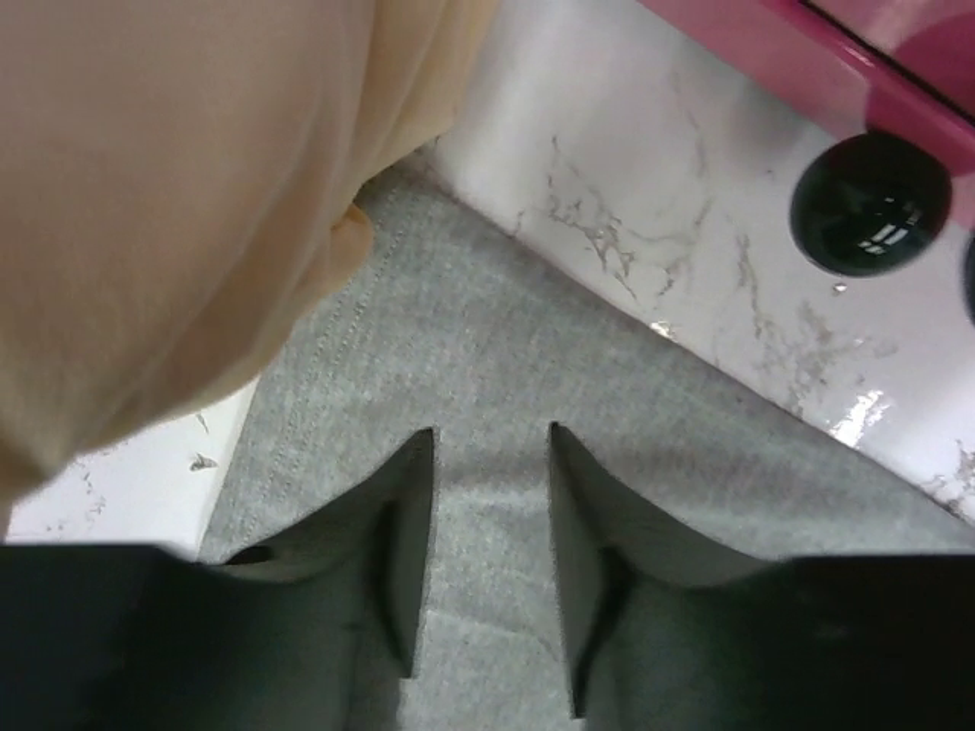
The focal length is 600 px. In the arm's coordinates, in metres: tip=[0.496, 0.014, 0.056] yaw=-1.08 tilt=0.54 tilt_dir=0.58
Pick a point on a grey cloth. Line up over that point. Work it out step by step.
Grey cloth: pixel (459, 334)
Going straight down, the gripper lands at: (497, 383)
Offset right in the image ≈ -0.012 m
Offset up in the image ≈ 0.016 m
Image right, in the arm's axes = (cos(yaw), sin(yaw)) = (cos(-1.08), sin(-1.08)) = (0.471, -0.882)
Image up, in the arm's axes = (-sin(yaw), cos(yaw)) = (0.882, 0.471)
Move = offset right · image right + offset up · image up = -0.012 · (0.471, -0.882) + 0.016 · (0.882, 0.471) = (0.008, 0.018) m
Goal = tip + move = (0.496, 0.014) + (0.008, 0.018) = (0.504, 0.032) m
Distance to move = √(0.008² + 0.018²) = 0.01970 m
Lined up to begin with (within 0.02 m)? 0.01970 < 0.02, so yes
